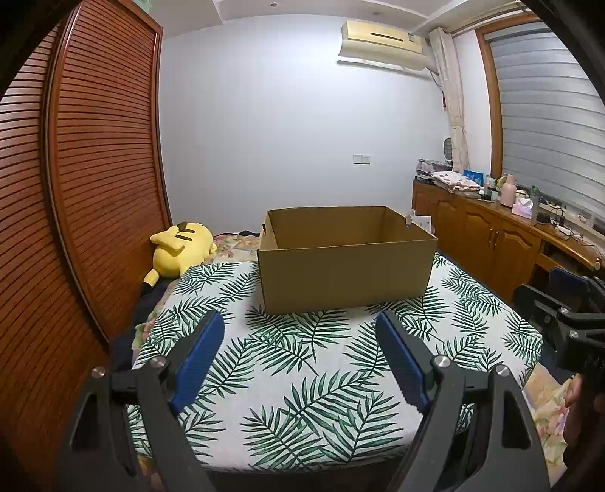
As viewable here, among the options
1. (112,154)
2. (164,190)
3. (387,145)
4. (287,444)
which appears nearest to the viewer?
(287,444)

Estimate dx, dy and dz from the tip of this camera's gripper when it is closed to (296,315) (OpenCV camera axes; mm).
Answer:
(-7, 74, 256)

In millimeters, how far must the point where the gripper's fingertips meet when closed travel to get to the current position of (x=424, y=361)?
75

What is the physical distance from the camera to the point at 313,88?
1.733 m

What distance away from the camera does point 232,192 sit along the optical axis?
2074mm

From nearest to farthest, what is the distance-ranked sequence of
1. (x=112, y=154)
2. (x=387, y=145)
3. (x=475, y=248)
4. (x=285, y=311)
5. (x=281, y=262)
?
(x=281, y=262) < (x=285, y=311) < (x=112, y=154) < (x=475, y=248) < (x=387, y=145)

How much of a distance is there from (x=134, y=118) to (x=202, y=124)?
119.1 cm

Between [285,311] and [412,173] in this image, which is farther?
[412,173]

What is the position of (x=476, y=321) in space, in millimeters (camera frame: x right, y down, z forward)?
(321, 128, 319)

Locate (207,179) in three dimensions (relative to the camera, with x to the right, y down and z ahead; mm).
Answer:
(-876, -671, 1990)

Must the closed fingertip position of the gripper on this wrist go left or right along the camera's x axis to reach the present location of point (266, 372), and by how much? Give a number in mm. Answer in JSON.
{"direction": "left", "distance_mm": 45}

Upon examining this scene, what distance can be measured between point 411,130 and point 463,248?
1293 mm

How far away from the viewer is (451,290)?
41.2cm

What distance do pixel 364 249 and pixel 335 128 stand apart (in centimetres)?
194.7

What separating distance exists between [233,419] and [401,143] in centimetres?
246.5

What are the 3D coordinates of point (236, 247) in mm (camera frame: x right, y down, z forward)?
(-366, -22, 1302)

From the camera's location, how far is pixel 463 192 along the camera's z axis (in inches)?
58.31

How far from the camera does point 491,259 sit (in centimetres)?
119.4

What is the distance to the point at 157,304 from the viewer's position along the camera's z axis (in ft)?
2.276

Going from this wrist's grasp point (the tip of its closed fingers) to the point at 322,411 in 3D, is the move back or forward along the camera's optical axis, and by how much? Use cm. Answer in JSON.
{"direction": "forward", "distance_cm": 8.9}

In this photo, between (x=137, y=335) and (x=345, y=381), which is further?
(x=137, y=335)

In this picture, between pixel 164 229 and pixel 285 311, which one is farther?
pixel 164 229

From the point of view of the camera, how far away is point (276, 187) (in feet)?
6.900

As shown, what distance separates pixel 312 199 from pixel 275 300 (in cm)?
190.9

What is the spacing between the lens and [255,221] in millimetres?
2218

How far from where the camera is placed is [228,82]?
161.7 cm

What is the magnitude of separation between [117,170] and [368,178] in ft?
6.808
